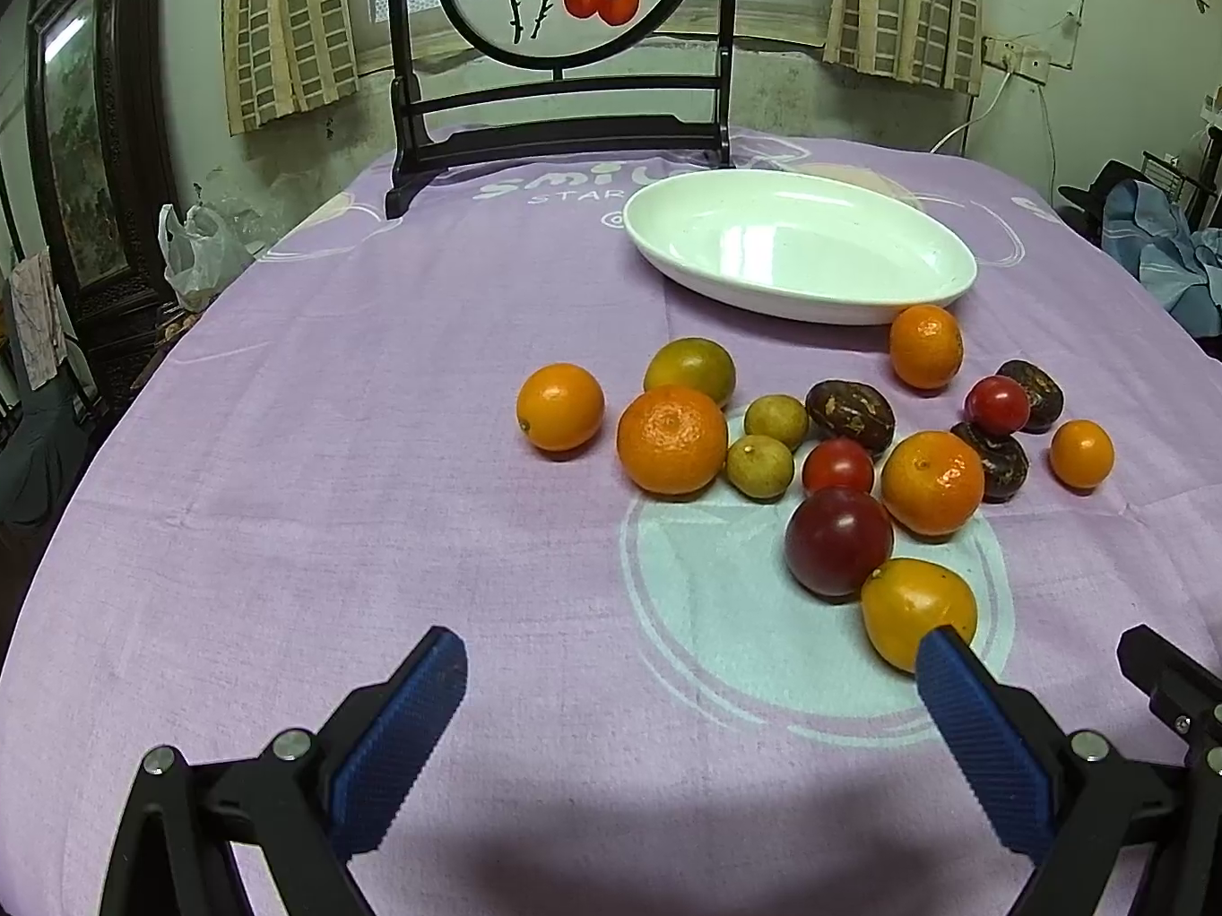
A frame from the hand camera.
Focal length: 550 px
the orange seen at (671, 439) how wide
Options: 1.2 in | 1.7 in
1.7 in

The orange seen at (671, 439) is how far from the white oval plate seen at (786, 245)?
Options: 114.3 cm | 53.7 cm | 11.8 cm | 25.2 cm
25.2 cm

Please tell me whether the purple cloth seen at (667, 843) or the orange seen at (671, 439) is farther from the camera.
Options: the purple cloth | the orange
the orange

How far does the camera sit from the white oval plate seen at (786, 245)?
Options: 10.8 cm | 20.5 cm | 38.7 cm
38.7 cm

